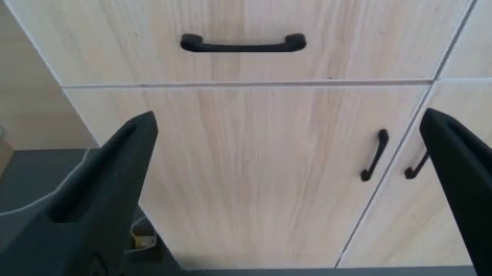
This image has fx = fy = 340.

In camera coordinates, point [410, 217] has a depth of 75cm.
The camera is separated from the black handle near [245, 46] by 37cm.
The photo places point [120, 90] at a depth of 44cm.
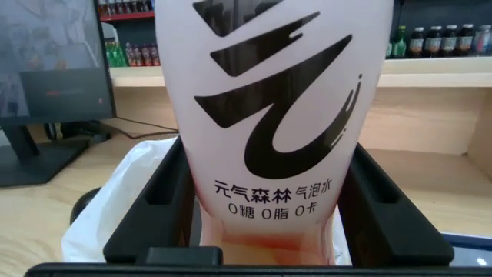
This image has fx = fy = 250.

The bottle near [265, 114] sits 6cm from the camera.
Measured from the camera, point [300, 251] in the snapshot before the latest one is 94cm away.
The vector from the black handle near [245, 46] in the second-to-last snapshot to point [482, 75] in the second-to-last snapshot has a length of 32cm.
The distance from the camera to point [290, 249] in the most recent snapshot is 9cm.
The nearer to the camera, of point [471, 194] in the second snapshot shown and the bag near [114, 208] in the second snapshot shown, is the bag near [114, 208] in the second snapshot shown.
